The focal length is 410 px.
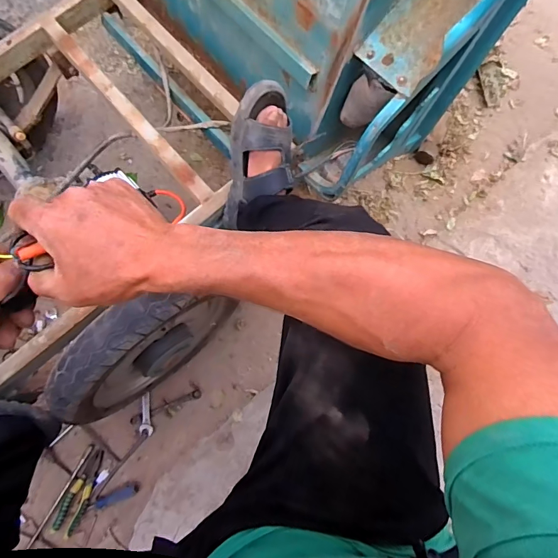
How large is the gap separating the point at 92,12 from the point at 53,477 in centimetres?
106.0

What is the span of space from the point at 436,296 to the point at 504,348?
0.05 m

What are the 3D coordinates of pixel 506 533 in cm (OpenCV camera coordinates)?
(10.4, 11.6, 18.7)

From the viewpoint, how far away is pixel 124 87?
1220mm

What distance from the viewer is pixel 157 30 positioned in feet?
2.78

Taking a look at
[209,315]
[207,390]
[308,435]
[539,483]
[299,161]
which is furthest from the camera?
[207,390]

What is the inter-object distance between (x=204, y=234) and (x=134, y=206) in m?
0.06

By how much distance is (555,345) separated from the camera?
9.16 inches

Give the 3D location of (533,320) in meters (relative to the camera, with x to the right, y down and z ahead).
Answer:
(0.151, 0.025, 0.243)

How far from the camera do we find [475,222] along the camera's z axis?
3.492ft

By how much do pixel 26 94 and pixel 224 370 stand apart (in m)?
0.87

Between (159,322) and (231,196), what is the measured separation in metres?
0.26

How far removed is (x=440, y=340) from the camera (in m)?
0.25

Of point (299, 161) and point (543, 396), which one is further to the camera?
point (299, 161)

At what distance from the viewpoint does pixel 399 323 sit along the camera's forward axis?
26.3 cm

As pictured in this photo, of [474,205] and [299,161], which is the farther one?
[474,205]

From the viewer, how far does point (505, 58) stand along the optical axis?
1.20 meters

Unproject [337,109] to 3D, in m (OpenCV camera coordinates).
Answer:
(0.109, -0.319, 0.767)

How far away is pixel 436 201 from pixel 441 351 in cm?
93.2

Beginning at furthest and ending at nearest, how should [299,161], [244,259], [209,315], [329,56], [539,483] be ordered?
[209,315] > [299,161] > [329,56] > [244,259] > [539,483]

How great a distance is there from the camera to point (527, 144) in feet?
3.68

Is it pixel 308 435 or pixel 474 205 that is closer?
pixel 308 435

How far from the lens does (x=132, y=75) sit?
1239 millimetres
